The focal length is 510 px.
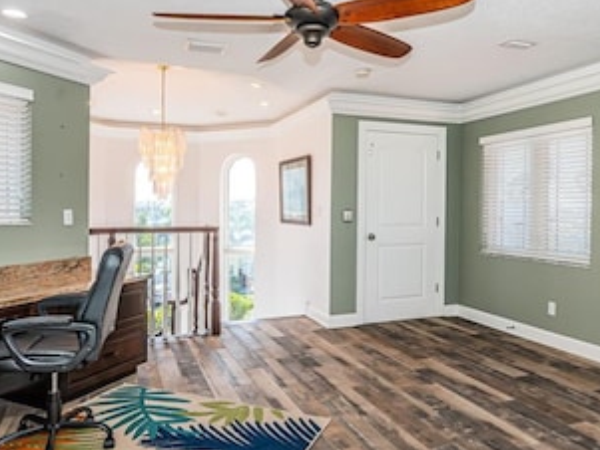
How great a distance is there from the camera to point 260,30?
107 inches

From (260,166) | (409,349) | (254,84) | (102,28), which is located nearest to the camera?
(102,28)

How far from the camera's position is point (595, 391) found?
369cm

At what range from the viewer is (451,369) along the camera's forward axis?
4.18m

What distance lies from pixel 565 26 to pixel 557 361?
270 centimetres

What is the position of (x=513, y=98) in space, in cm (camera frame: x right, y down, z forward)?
(217, -129, 523)

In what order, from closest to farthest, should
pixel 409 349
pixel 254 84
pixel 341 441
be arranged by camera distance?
pixel 341 441 → pixel 409 349 → pixel 254 84

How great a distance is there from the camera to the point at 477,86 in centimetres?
516

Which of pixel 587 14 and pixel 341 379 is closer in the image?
pixel 587 14

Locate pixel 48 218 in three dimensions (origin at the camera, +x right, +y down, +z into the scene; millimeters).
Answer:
(-1935, -54, 3963)

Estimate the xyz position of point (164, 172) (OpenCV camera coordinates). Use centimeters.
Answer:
(-163, -64, 619)

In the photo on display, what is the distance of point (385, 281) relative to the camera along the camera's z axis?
5818 mm

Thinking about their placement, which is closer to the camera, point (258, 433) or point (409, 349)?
point (258, 433)

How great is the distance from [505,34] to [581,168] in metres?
1.69

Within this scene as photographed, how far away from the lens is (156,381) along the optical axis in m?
3.93

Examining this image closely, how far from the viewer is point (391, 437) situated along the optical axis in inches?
117

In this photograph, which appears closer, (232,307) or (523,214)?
(523,214)

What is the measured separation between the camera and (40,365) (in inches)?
103

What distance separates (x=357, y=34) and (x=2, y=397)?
3313 mm

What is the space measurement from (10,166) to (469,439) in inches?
140

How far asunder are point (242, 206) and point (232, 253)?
78cm

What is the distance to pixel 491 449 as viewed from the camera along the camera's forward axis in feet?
9.24

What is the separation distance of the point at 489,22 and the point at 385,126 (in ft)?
7.85
